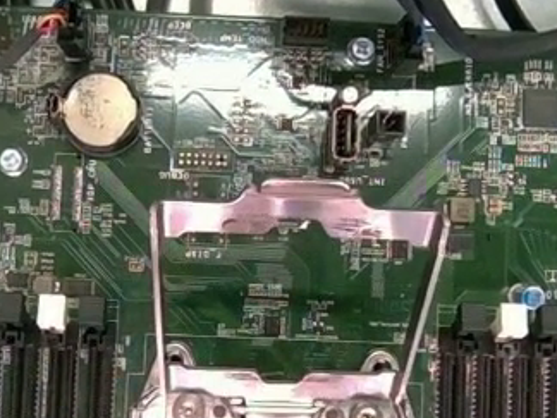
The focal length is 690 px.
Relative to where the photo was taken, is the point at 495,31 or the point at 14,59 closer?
the point at 14,59

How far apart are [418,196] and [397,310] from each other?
0.032 meters

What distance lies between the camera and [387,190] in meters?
0.191

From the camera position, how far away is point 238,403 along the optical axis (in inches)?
6.89

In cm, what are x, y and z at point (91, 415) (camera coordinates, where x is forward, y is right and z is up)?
(17.4, -4.9, -5.4)

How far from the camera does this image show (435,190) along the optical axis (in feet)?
0.630

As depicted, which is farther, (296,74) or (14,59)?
(296,74)

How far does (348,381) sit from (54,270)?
0.274ft

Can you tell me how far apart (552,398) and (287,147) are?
9.8 cm

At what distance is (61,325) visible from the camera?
0.163 metres

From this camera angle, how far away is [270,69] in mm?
193

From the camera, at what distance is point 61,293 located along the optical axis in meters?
0.179

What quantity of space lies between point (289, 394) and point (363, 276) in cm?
3.8

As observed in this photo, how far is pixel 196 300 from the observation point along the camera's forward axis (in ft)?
0.598

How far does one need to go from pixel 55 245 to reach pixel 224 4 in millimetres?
88

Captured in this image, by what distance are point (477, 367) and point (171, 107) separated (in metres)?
0.108

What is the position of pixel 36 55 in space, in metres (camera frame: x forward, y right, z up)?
(0.188, -0.067, 0.042)

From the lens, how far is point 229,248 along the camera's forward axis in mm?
185

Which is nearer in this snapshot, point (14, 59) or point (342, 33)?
point (14, 59)

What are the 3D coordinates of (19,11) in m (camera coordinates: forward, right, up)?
(0.190, -0.072, 0.055)

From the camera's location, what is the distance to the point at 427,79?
0.644 feet
